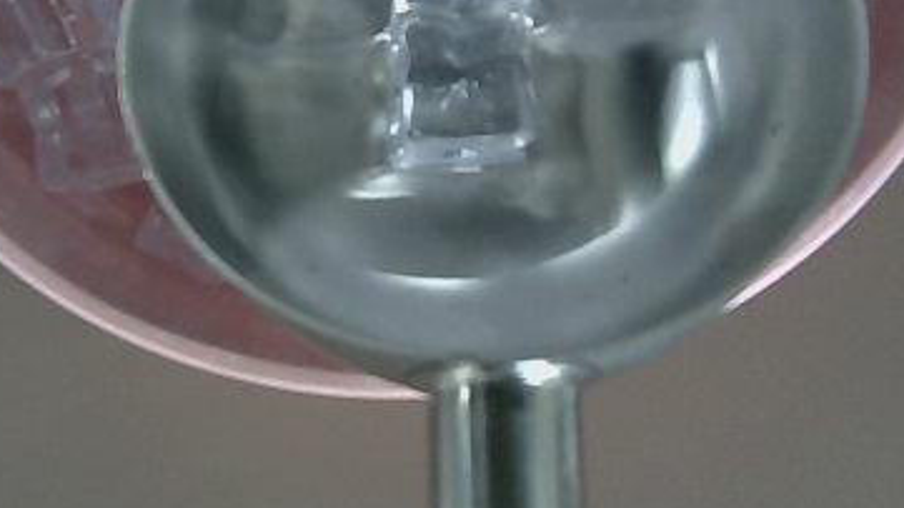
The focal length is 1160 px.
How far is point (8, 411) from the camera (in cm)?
26.8
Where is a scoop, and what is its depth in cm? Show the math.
Pixel: (694, 56)
Edge pixels: (176, 217), (807, 217)
Span in pixels = 807 - 176 = 631 px
Real span ≈ 9.1 cm
Depth = focal length × real span / span in pixels = 1160 × 9.1 / 631 = 16.7 cm
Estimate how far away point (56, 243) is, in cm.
19.1
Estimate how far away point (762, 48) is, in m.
0.18
